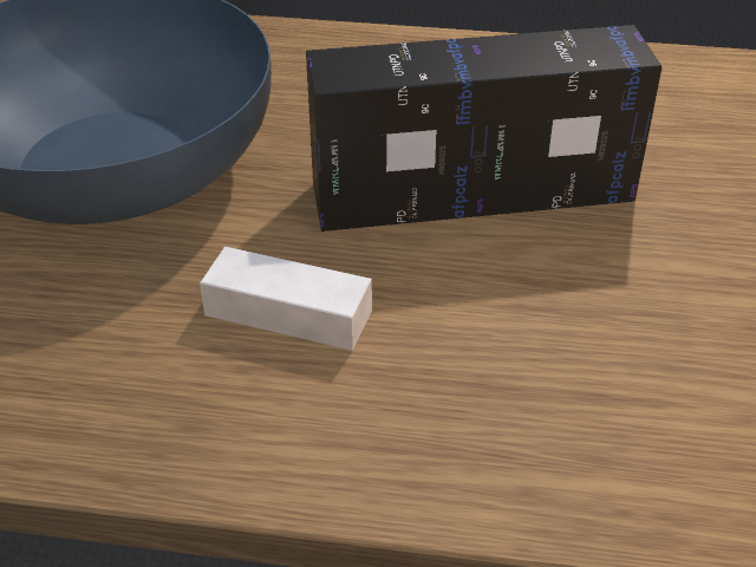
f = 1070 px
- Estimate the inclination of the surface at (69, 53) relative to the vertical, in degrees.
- 40°
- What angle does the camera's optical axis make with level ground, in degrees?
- 42°
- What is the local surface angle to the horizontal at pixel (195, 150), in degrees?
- 88°
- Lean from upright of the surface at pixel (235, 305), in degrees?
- 0°
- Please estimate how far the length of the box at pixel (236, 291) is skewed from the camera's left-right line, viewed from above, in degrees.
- 18°
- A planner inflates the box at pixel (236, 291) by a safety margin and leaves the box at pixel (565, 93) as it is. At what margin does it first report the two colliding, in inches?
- 2.4 inches
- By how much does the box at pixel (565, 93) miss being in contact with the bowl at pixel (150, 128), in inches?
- 1.1 inches
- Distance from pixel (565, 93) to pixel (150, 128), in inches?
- 12.3 inches
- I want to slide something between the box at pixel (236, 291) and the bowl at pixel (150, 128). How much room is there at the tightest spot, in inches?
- 1.8 inches
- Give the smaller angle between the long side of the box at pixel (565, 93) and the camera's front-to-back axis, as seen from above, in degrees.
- 82°
